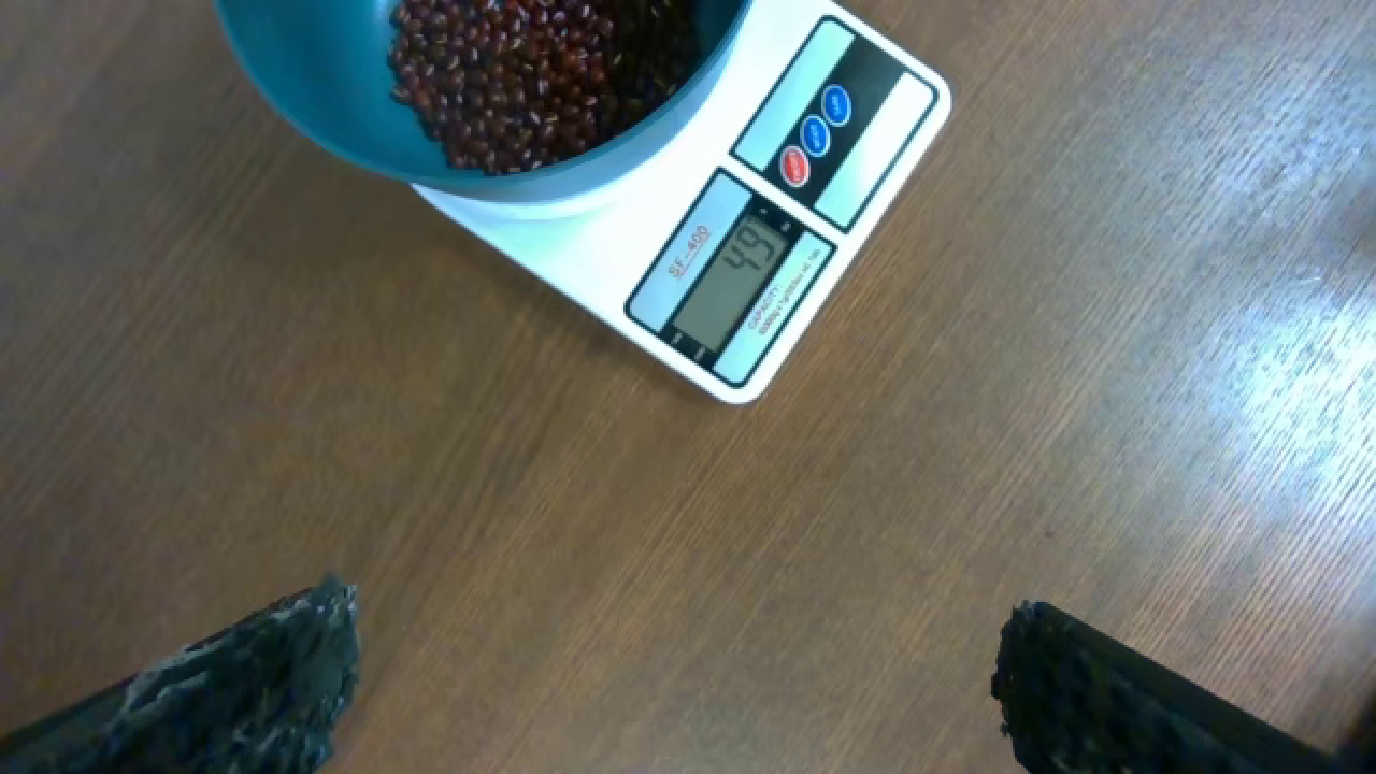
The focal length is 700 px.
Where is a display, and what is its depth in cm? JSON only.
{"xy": [753, 250], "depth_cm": 27.0}
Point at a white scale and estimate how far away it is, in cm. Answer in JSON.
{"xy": [704, 248], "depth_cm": 27.0}
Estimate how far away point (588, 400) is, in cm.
29.0
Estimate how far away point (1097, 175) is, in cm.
27.9
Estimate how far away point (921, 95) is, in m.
0.271
